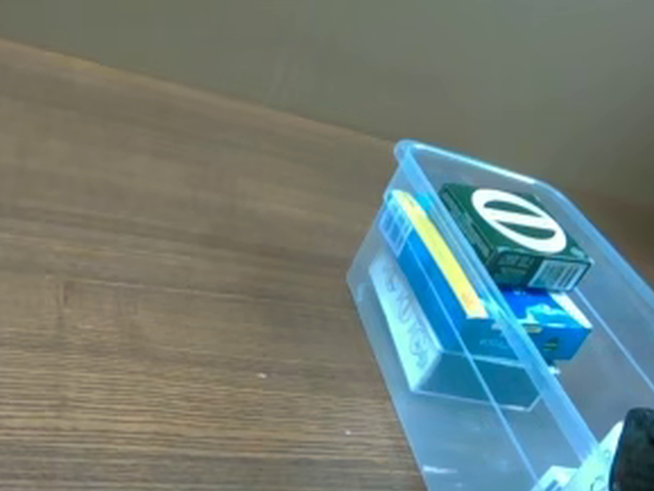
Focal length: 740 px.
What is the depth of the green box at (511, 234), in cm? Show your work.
Real size ~ 7.5 cm
Endpoints: (468, 186), (562, 290)
Size in the image = sqrt((562 - 468)**2 + (290 - 186)**2) = 140 px
Depth = focal length * real size / size in the image = 740 * 7.5 / 140 = 39.6 cm
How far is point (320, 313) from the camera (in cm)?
43.8
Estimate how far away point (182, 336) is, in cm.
37.4
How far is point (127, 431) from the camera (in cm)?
31.2
